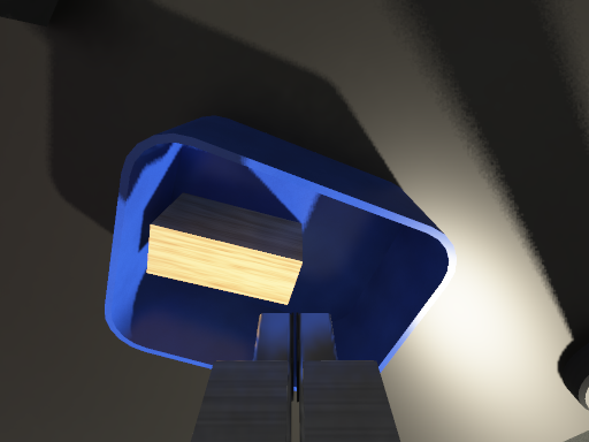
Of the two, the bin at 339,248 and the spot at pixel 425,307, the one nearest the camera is the spot at pixel 425,307.
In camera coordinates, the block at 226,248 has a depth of 153 mm.
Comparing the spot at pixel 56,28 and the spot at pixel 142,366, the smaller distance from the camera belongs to the spot at pixel 56,28.
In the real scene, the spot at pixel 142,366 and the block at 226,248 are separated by 196 mm, point to point.
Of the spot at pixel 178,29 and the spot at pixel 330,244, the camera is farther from the spot at pixel 330,244.
